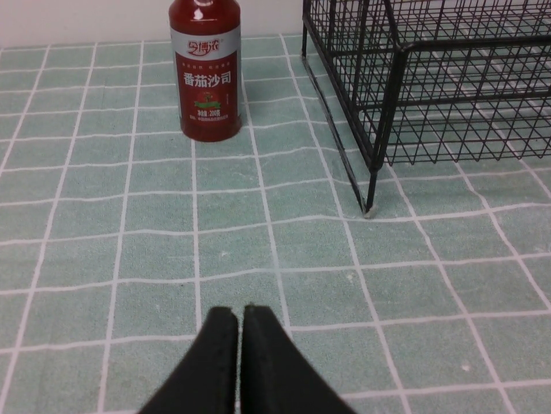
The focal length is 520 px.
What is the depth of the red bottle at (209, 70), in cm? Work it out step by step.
Real size ≈ 4.7 cm
Endpoints: (176, 71), (240, 70)
Size in pixels = √((240 − 176)² + (71 − 70)²) = 64 px
Depth = focal length × real size / size in pixels = 520 × 4.7 / 64 = 38.2 cm
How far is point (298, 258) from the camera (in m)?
0.315
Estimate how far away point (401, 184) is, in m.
0.364
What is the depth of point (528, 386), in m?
0.251
